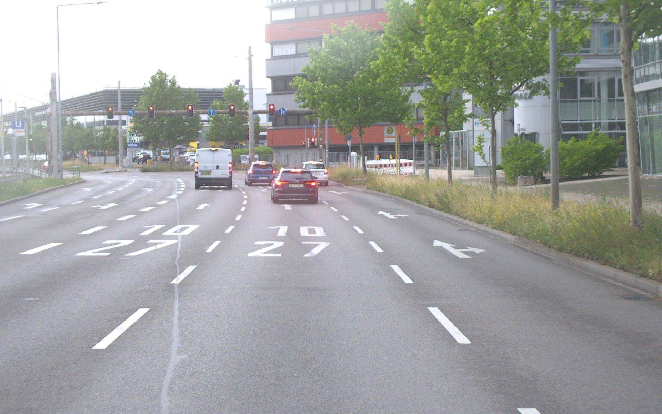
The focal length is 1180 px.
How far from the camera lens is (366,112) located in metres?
71.9

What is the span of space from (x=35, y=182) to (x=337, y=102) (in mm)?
20645

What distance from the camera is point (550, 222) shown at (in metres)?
25.0

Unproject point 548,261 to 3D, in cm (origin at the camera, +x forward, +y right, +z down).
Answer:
(2131, 396, 105)

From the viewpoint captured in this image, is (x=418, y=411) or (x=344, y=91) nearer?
(x=418, y=411)

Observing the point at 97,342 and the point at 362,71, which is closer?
the point at 97,342

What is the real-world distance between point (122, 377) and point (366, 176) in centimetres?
6444

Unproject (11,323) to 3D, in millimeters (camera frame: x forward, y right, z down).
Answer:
(12135, -3264, 1226)

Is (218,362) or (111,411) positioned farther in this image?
(218,362)

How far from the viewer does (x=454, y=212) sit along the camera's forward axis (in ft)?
124

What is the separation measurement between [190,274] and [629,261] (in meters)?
6.75

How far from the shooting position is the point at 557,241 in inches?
890

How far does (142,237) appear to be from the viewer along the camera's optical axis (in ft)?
85.4

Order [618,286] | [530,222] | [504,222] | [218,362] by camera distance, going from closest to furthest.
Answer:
[218,362]
[618,286]
[530,222]
[504,222]

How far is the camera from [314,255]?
71.2 feet

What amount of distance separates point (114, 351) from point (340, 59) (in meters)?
64.7

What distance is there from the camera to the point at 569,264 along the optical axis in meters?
20.4

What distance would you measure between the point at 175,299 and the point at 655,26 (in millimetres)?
9681

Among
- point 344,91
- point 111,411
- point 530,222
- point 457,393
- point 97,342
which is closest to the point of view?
point 111,411

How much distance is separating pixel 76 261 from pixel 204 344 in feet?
32.5

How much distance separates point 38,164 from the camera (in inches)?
2831

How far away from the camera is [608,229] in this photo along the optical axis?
2088 cm

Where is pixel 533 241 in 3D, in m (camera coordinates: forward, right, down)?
(24.55, 4.26, 0.80)
